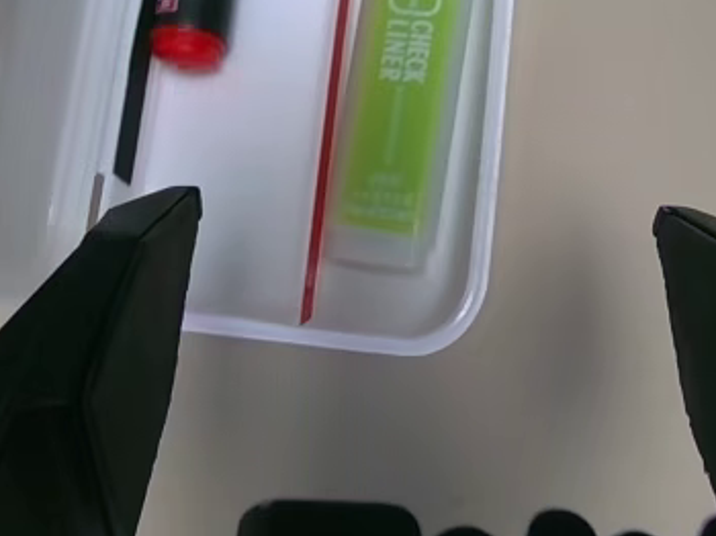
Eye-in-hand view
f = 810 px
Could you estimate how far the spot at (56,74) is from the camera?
It's 16 centimeters away.

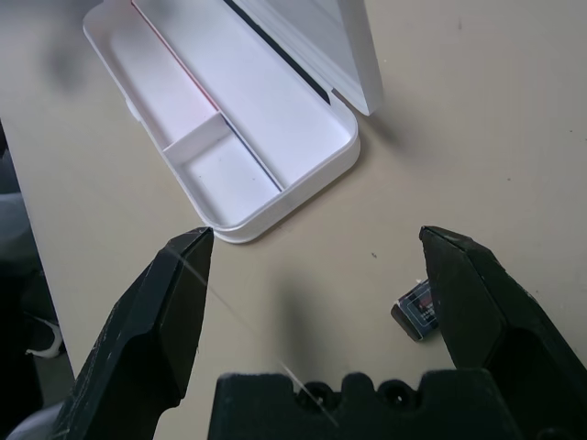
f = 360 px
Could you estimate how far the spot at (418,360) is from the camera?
It's 14 centimeters away.

